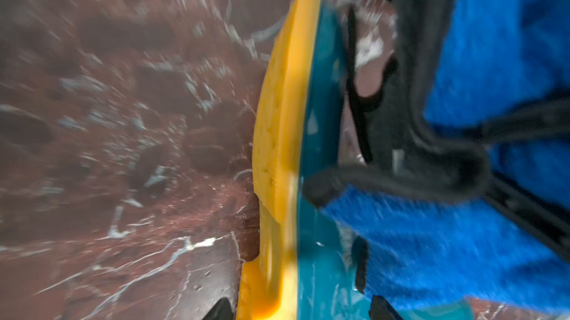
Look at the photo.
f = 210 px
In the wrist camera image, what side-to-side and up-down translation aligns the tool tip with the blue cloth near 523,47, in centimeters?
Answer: 5.7 right, 9.3 up
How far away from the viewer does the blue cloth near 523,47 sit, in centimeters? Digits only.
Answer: 5.4
